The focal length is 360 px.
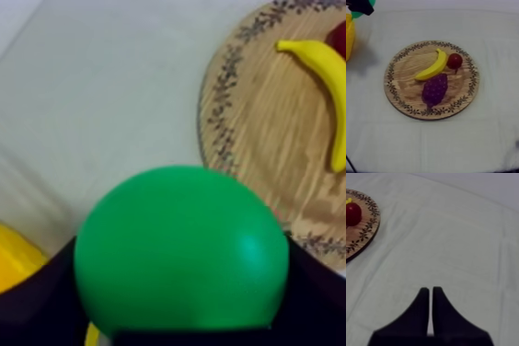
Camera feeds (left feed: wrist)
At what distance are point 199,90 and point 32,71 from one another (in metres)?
0.220

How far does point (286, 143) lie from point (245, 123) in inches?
2.00

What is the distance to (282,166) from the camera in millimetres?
380

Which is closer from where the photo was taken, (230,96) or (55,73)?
(230,96)

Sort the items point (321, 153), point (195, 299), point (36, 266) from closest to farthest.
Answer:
point (195, 299)
point (36, 266)
point (321, 153)

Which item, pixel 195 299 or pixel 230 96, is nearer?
pixel 195 299

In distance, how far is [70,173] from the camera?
417mm

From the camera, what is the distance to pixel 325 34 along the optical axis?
0.371m

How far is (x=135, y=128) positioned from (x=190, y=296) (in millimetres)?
334

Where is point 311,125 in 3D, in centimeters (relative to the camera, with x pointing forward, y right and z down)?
(37.7, 15.6, -5.3)

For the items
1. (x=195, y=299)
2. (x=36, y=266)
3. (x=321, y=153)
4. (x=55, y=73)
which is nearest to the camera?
(x=195, y=299)

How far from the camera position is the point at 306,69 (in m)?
0.378

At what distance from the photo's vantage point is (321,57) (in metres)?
0.346

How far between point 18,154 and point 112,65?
0.165m

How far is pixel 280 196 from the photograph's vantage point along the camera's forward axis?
14.80 inches

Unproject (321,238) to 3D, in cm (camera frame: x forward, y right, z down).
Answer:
(36.5, 16.4, 7.3)

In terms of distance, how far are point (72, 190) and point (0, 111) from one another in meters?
0.154

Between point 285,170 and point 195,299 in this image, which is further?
point 285,170

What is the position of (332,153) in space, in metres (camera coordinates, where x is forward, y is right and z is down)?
(0.356, 0.172, -0.022)

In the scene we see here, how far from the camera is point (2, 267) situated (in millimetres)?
414

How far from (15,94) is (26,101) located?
0.073 feet

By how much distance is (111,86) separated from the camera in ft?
1.354

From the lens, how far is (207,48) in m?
0.397
